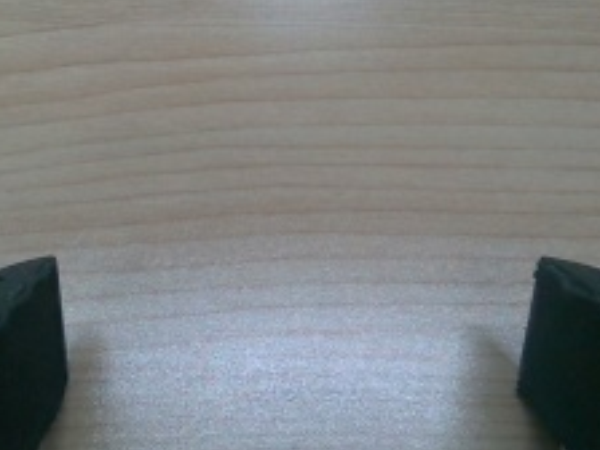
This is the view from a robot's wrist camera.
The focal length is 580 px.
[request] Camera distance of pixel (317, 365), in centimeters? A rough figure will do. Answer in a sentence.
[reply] Seen from the camera, pixel (317, 365) lies at a depth of 11 centimeters.
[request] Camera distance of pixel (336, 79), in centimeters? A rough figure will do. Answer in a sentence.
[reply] Seen from the camera, pixel (336, 79) lies at a depth of 14 centimeters.
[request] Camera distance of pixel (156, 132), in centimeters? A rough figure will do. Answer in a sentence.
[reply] Seen from the camera, pixel (156, 132) lies at a depth of 13 centimeters.
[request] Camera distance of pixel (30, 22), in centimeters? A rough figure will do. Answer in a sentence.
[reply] Seen from the camera, pixel (30, 22) lies at a depth of 15 centimeters.
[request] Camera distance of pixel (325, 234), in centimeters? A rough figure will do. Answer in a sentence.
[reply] Seen from the camera, pixel (325, 234) lies at a depth of 12 centimeters.
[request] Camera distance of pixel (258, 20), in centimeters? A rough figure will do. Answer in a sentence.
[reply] Seen from the camera, pixel (258, 20) lies at a depth of 15 centimeters.
